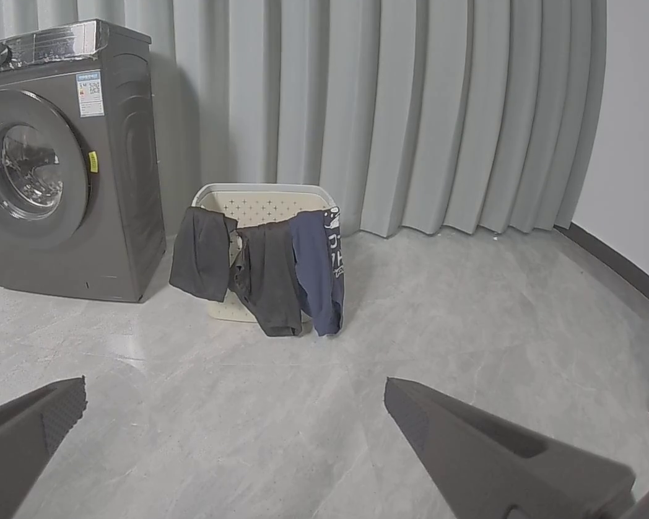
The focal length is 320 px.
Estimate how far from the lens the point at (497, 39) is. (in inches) about 46.4 inches
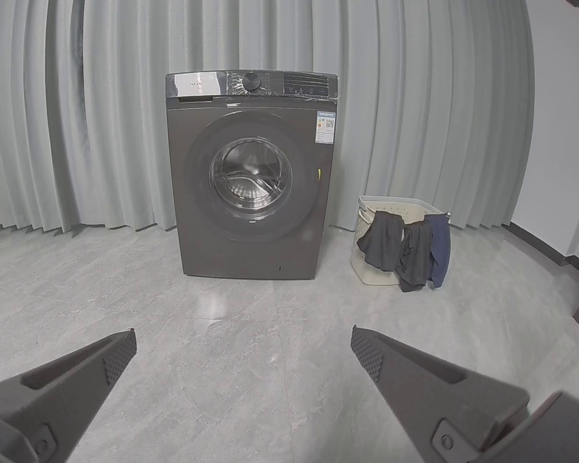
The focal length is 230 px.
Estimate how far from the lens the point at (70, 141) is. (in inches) about 36.1 inches
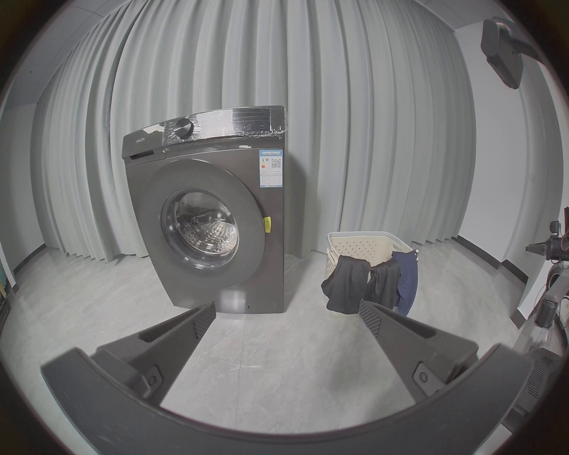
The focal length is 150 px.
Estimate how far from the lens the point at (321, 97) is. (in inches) about 31.0 inches
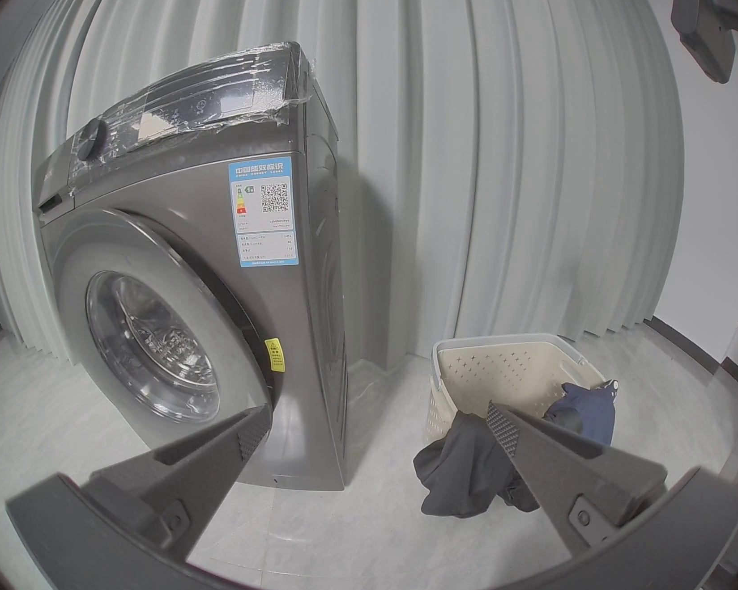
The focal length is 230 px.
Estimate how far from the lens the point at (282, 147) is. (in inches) about 7.4 inches
